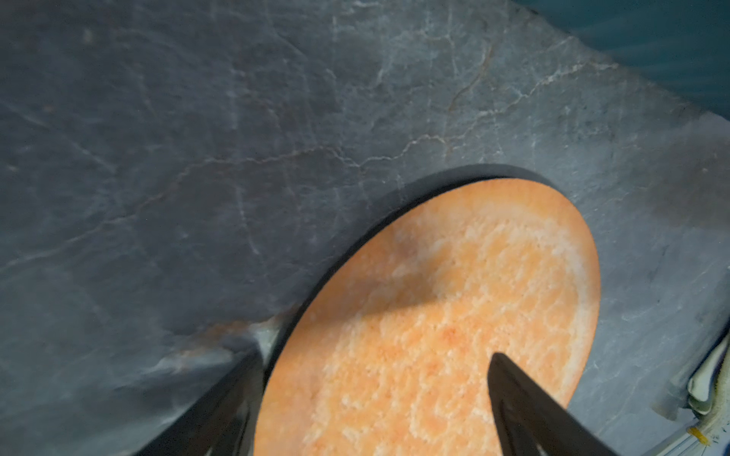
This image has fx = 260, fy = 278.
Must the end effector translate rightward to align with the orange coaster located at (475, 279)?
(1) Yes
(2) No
1
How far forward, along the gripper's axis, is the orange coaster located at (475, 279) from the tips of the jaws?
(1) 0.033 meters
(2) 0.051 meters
1
